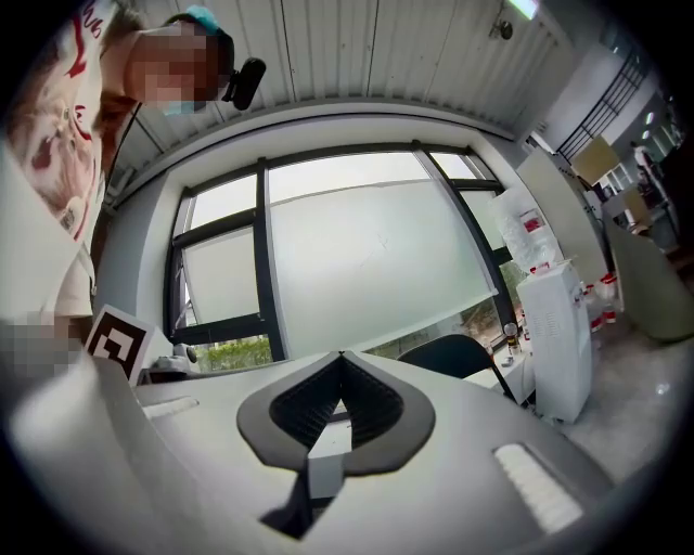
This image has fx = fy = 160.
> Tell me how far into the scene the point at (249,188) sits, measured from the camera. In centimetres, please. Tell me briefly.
The camera is separated from the point at (249,188) by 129.2 cm.
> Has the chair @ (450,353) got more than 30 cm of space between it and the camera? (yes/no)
Yes
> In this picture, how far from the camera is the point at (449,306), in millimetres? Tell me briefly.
In camera coordinates, the point at (449,306) has a depth of 1028 mm.
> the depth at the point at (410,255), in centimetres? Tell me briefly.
The distance from the camera to the point at (410,255) is 112.3 cm.
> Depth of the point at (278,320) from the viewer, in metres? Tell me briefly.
The point at (278,320) appears at a camera distance of 0.870 m.
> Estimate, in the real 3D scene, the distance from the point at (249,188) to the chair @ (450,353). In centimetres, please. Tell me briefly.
The distance from the point at (249,188) to the chair @ (450,353) is 185.3 cm.
